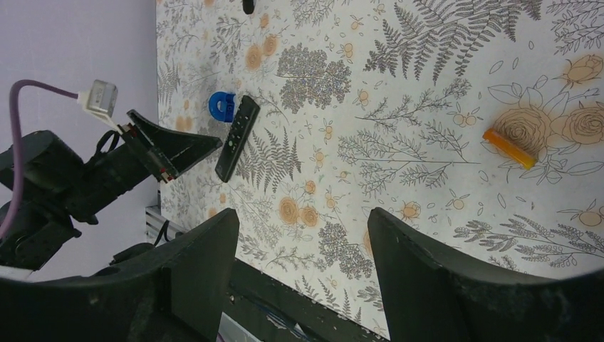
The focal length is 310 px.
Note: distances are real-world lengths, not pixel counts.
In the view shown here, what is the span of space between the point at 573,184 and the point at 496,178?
0.05m

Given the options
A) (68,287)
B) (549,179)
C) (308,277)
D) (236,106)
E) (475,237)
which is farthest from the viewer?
(236,106)

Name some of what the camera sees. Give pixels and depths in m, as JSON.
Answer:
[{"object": "remote", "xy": [237, 137], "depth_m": 0.500}]

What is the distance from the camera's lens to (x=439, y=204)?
29.3 centimetres

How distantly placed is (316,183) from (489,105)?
21.2 cm

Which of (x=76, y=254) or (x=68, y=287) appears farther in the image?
(x=76, y=254)

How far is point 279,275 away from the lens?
1.534ft

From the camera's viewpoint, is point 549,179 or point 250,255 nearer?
point 549,179

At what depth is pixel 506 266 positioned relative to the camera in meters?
0.26

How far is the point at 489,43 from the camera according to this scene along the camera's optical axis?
10.01 inches

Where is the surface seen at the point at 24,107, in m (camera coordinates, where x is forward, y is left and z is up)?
(0.642, 0.591, 0.142)

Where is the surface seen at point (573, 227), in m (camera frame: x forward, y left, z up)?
(0.227, -0.199, -0.040)

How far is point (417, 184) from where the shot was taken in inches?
12.08

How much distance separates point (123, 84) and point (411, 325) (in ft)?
2.88

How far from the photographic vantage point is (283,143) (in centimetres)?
43.8

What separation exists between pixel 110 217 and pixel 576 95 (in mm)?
923

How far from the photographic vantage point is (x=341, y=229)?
0.38 meters

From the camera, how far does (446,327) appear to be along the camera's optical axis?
68mm
